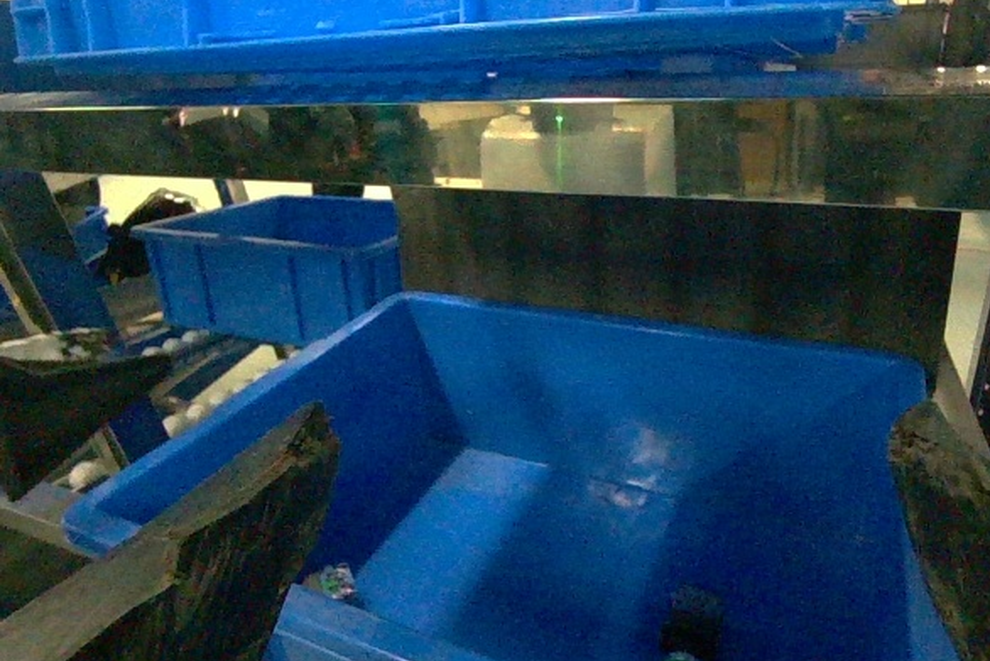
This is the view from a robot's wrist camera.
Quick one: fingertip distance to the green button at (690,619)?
I'd put it at 42 centimeters.
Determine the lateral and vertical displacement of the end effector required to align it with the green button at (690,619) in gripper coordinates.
Move the gripper 8 centimeters to the right and 36 centimeters down.
